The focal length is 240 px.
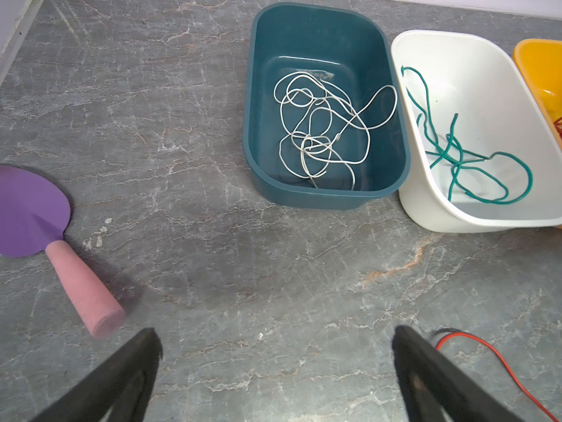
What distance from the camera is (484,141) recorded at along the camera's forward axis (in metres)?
0.335

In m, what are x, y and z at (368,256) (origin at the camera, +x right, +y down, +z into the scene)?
(0.096, 0.047, 0.267)

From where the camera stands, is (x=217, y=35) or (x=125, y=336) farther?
(x=217, y=35)

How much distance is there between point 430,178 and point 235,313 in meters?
0.221

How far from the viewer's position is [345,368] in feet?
0.748

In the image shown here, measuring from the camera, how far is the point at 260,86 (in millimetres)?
314

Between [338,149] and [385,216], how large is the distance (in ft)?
0.312

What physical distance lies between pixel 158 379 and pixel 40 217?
19.0cm

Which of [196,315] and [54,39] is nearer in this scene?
[196,315]

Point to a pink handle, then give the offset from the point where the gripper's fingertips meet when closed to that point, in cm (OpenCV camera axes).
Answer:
(84, 287), offset (-16.0, 1.0, 9.8)

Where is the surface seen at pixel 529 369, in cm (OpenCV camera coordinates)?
(24.9, 14.9, 25.1)

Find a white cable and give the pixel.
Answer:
(309, 138)

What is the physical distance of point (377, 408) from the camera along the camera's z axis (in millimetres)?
221

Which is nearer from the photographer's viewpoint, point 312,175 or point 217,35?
point 312,175

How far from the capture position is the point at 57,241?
0.707ft

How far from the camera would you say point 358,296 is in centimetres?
25.2

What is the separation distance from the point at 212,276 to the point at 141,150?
0.164 m

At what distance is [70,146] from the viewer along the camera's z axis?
26.3 cm

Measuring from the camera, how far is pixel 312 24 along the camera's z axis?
1.016ft
